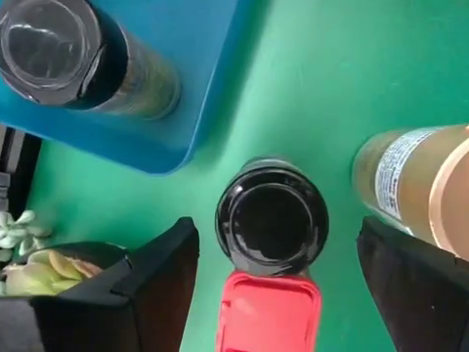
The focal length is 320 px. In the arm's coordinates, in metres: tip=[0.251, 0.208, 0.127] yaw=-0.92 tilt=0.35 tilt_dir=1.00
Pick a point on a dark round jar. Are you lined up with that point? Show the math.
Dark round jar: pixel (273, 217)
Spot straight below the gripper: (278, 228)
Gap right in the image ≈ -0.002 m
Gap up in the image ≈ 0.004 m
Image right, in the arm's axes = (cos(yaw), sin(yaw)) = (cos(-0.92), sin(-0.92)) = (0.606, -0.796)
Image up, in the arm's axes = (-sin(yaw), cos(yaw)) = (0.796, 0.606)
Move = gap right * image right + gap up * image up = -0.002 * (0.606, -0.796) + 0.004 * (0.796, 0.606) = (0.002, 0.004) m
Target = tip + move = (0.251, 0.208) + (0.002, 0.004) = (0.253, 0.212) m
Length of the move = sqrt(0.002^2 + 0.004^2) = 0.004 m
Lined up (within 0.02 m)? 0.004 < 0.02, so yes
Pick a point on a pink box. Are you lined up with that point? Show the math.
Pink box: pixel (268, 312)
Spot straight below the gripper: (278, 228)
Gap right in the image ≈ -0.006 m
Gap up in the image ≈ -0.046 m
Image right, in the arm's axes = (cos(yaw), sin(yaw)) = (cos(-0.92), sin(-0.92)) = (0.606, -0.796)
Image up, in the arm's axes = (-sin(yaw), cos(yaw)) = (0.796, 0.606)
Move = gap right * image right + gap up * image up = -0.006 * (0.606, -0.796) + (-0.046) * (0.796, 0.606) = (-0.040, -0.023) m
Target = tip + move = (0.251, 0.208) + (-0.040, -0.023) = (0.211, 0.185) m
Length of the move = sqrt((-0.040)^2 + (-0.023)^2) = 0.046 m
Lined up (within 0.02 m)? 0.046 >= 0.02, so no
